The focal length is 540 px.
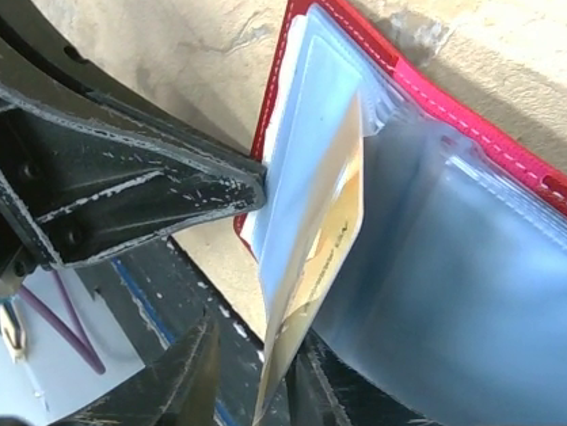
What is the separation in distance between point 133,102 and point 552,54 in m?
0.128

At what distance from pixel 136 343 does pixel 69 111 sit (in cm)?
21.8

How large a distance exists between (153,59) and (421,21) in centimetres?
15.1

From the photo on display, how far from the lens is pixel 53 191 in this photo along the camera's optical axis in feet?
0.615

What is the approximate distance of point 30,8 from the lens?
0.594 ft

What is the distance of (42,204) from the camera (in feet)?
0.601

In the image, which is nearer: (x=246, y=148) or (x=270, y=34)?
(x=270, y=34)

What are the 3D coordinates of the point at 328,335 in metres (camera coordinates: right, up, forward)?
(0.015, -0.041, 0.178)

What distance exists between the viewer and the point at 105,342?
1.345ft

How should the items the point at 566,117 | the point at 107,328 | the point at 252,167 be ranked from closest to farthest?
the point at 566,117, the point at 252,167, the point at 107,328

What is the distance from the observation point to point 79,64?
18.4 cm

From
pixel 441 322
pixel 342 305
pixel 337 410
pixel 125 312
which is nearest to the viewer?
pixel 337 410

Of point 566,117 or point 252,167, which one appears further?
point 252,167

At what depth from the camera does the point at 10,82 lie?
15.7 cm

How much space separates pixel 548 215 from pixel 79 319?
0.427m

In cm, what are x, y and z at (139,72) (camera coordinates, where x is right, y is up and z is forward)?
(-7.2, 7.0, 26.9)

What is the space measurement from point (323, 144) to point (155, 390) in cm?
9.0

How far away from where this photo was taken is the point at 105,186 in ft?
0.606

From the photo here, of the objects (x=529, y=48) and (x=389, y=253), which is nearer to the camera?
(x=529, y=48)

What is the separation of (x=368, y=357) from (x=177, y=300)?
15.2 cm

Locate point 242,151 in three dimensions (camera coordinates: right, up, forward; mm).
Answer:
(-16, 24, 212)

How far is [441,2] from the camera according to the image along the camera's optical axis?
0.435ft

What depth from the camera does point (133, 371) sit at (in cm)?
36.8
